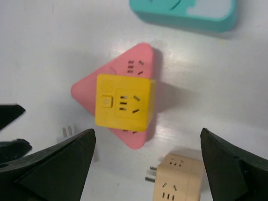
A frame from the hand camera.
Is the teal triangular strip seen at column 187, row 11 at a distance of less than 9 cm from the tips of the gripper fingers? no
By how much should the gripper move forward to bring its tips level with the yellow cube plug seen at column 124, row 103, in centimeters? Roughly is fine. The yellow cube plug seen at column 124, row 103 is 5 cm ahead.
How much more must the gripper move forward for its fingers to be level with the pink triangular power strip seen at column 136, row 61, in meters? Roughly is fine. About 0.13 m, forward only.
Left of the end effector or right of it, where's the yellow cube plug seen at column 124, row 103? Confirmed: left.
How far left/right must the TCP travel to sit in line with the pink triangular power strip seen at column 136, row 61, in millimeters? Should be 19 mm to the left.
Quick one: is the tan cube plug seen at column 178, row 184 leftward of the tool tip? no
